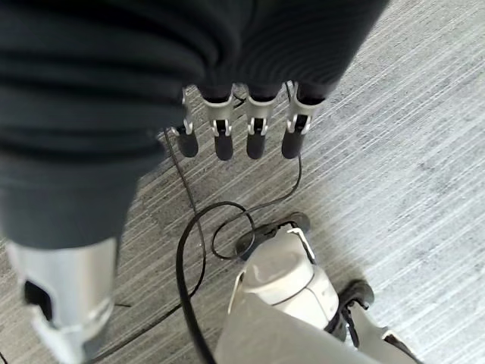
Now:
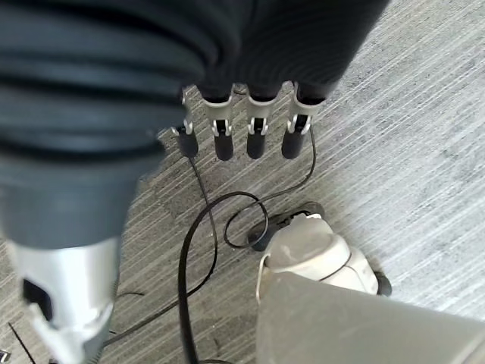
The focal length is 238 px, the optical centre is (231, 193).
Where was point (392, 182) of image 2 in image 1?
[374, 193]
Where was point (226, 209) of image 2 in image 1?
[215, 219]
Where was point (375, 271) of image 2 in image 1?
[357, 281]
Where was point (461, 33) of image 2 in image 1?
[436, 54]
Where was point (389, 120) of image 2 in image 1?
[370, 134]
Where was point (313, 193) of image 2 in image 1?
[299, 204]
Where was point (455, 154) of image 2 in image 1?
[432, 167]
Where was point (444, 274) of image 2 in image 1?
[423, 282]
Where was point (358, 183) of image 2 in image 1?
[342, 195]
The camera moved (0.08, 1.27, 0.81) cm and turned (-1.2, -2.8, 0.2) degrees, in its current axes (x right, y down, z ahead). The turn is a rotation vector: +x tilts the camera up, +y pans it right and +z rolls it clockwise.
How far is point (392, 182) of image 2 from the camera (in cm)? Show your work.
In image 1: (374, 193)
Lens distortion: small
Corrected for the turn = (374, 193) rotated by (1.2, 2.8, -0.2) degrees = (390, 187)
Disparity in y = 187 - 182 = 5 px, too small to triangulate
Estimated depth ≈ 54.2 cm
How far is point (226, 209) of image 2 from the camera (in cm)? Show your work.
In image 1: (215, 219)
Lens distortion: small
Corrected for the turn = (215, 219) rotated by (1.2, 2.8, -0.2) degrees = (227, 214)
Disparity in y = 214 - 209 = 5 px, too small to triangulate
Estimated depth ≈ 56.9 cm
